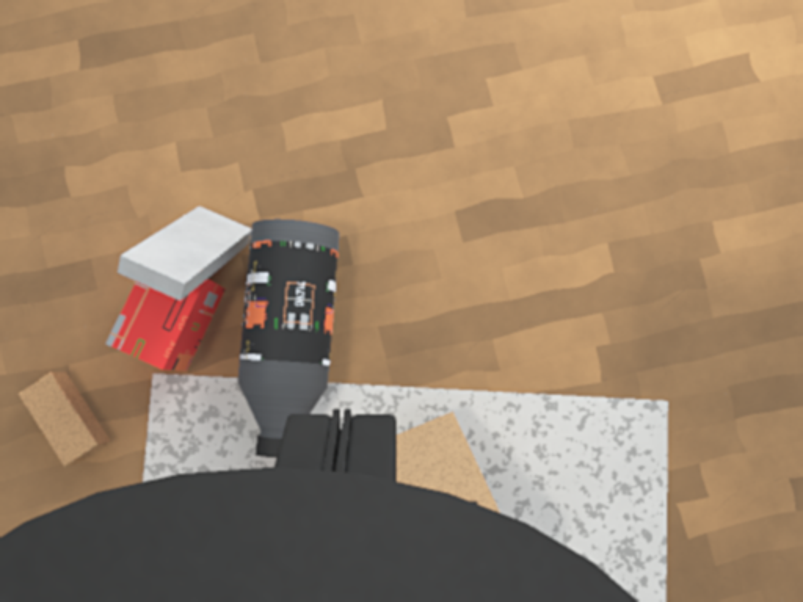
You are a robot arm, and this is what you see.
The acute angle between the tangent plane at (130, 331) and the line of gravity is 90 degrees.
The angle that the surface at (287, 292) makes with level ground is 5 degrees.
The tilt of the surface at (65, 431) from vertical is 90 degrees.
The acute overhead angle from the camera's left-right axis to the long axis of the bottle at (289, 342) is 86 degrees.
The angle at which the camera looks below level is 83 degrees.
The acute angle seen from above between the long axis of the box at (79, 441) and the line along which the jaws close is 55 degrees.
